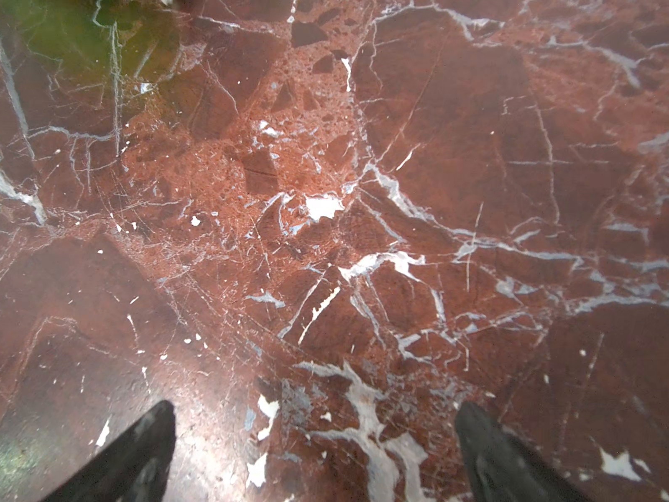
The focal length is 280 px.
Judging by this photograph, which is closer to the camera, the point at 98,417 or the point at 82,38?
the point at 98,417

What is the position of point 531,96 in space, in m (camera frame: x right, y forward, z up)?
(0.109, 0.168, 0.081)

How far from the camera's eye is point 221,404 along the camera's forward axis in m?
0.133

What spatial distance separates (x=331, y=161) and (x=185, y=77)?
136 millimetres

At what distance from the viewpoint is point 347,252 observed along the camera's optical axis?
0.151 metres

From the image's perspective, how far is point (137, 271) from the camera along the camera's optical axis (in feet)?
0.525

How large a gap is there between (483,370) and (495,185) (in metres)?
0.086

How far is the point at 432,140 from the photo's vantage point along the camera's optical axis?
0.545 ft

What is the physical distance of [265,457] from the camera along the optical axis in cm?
12.5

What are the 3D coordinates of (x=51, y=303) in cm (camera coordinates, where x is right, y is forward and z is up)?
(-17.4, 16.0, -3.0)

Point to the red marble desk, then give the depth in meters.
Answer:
(355, 174), 0.165 meters

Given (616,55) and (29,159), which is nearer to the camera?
(616,55)

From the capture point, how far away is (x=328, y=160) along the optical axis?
6.67 inches

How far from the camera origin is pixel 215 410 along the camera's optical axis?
13.3 centimetres

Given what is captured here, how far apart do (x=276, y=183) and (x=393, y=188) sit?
68 millimetres

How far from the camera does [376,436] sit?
4.89 inches

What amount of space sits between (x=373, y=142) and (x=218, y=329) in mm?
132
